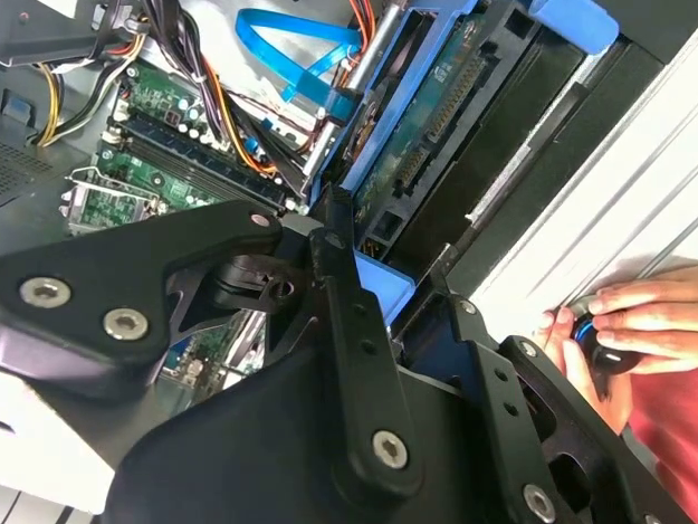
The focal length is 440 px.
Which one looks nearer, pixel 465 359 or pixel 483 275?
pixel 465 359

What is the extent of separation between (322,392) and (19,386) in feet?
0.148

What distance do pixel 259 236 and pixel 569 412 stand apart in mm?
84

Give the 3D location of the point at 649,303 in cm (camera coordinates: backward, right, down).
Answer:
(-38.8, 26.5, 3.6)

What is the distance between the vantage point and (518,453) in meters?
0.077

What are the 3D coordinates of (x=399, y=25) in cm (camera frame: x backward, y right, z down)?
(-19.2, 2.2, -10.4)

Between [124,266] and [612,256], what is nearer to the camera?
[124,266]

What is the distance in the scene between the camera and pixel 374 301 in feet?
0.327

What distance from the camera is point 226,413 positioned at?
67 mm

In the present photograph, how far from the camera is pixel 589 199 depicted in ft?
1.275

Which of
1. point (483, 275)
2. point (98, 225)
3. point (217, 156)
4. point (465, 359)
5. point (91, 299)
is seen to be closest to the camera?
point (91, 299)

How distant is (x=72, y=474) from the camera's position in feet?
0.205

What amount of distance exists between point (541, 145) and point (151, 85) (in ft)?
0.939

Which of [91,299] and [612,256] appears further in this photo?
[612,256]

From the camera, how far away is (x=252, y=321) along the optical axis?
13.83 inches

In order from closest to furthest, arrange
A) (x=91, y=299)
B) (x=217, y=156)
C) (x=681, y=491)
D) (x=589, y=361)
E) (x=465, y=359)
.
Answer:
(x=91, y=299), (x=465, y=359), (x=217, y=156), (x=589, y=361), (x=681, y=491)

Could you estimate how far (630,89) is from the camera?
0.178m

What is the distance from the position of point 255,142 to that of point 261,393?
270 mm

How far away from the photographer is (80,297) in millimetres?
68

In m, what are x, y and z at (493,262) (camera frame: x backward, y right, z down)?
(-0.219, 0.071, 0.000)

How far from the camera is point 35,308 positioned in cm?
6.2

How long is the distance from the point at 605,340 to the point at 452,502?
0.393 metres

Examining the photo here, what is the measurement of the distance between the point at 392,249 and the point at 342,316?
0.221 ft
